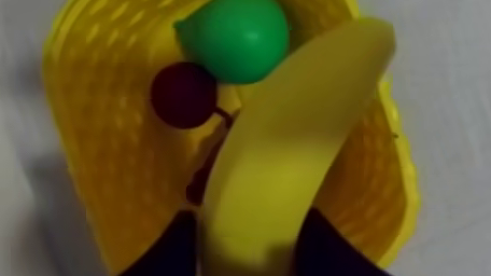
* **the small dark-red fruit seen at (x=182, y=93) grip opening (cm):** 5.1
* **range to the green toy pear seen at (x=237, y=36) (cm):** 27.5
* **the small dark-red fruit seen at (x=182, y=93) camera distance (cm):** 30.0
